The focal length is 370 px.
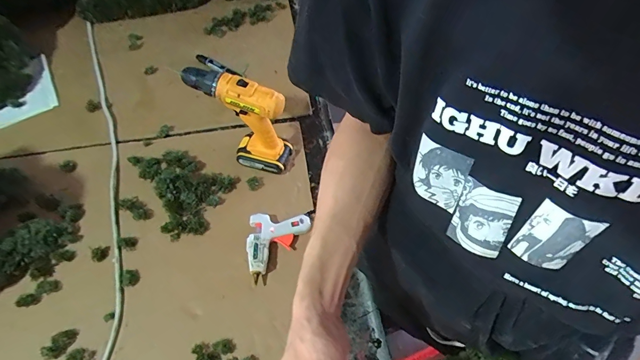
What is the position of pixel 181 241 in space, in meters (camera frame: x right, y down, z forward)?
(-0.271, 0.121, 0.717)

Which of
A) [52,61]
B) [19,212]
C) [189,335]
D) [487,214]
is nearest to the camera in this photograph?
[487,214]

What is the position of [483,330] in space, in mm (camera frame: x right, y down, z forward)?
(184, 170, 410)

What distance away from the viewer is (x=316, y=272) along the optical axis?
1.199 ft

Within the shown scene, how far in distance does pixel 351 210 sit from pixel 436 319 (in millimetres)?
189

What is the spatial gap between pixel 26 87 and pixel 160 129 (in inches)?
20.40

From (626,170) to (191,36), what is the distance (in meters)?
1.053

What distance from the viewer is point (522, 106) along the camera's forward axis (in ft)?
0.822

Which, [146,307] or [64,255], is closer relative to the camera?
[146,307]

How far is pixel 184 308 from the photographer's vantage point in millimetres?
644

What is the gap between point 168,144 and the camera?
2.777 ft

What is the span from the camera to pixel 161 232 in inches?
28.61

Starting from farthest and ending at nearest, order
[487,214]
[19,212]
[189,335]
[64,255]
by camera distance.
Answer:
[19,212] > [64,255] > [189,335] > [487,214]

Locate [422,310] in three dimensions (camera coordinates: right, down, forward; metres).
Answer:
(0.132, 0.167, 0.469)

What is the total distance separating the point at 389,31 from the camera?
300mm

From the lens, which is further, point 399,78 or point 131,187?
point 131,187

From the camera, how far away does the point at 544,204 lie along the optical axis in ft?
0.906

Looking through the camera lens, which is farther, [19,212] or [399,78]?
[19,212]

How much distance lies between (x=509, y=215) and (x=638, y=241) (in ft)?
0.271

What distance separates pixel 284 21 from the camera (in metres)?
1.050

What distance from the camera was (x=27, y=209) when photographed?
0.784 metres

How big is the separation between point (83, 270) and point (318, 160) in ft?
1.690

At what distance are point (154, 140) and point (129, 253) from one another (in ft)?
0.950
